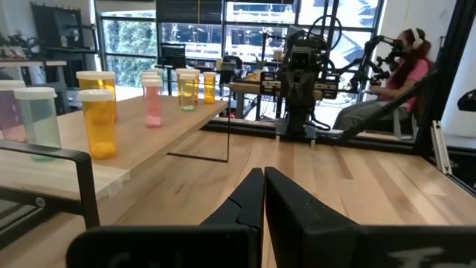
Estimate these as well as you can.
Q1. Under the rule 'ignore the pink bottle at pixel (151, 84) unless it is the farther of it and the small bottle at pixel (97, 99) from the lens', is the pink bottle at pixel (151, 84) ignored?
A1. no

Q2. Moving a pointer leftward across the image, is the pink bottle at pixel (151, 84) reached after the white cap at pixel (32, 93)?
A2. no

Q3. If x-coordinates increased from the right edge toward the left edge, would the pink bottle at pixel (151, 84) have a higher x-coordinate than the white cap at pixel (32, 93)?
A3. no

Q4. Sorting the image centre and the small bottle at pixel (97, 99) by x descending, which comes first, the object or the centre?
A4. the centre

Q5. For which would a laser rangefinder at the camera measure a longer light flight time: the pink bottle at pixel (151, 84) or the white cap at pixel (32, 93)?
A5. the pink bottle

